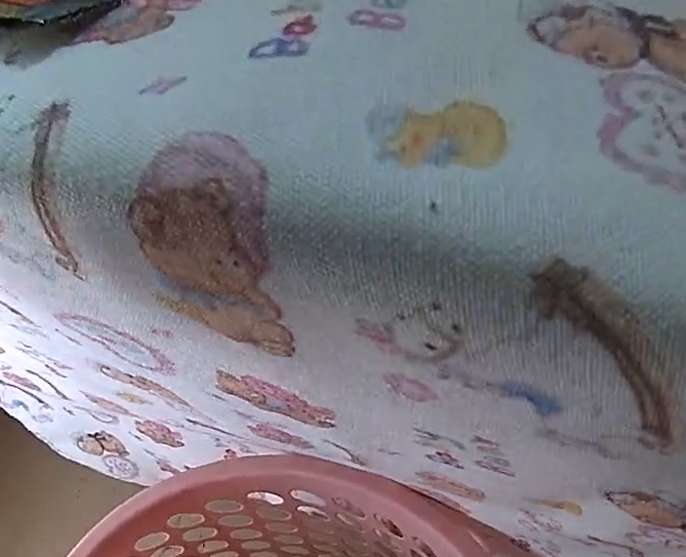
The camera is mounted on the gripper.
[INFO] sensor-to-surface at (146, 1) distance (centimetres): 12
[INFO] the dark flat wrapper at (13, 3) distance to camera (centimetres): 12
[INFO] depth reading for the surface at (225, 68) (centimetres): 10
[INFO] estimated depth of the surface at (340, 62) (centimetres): 10
